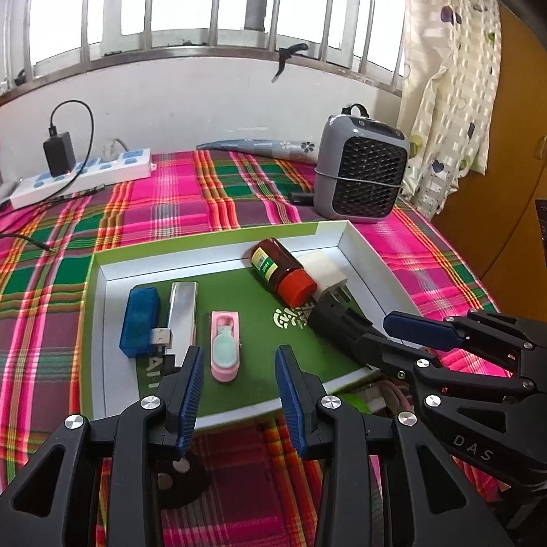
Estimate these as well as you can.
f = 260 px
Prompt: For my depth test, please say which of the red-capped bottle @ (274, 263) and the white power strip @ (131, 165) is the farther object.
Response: The white power strip

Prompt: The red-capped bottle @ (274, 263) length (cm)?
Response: About 6.0 centimetres

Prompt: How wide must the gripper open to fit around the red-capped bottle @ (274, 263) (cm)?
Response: About 3.0 centimetres

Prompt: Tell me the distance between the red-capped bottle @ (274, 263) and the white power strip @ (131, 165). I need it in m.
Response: About 0.280 metres

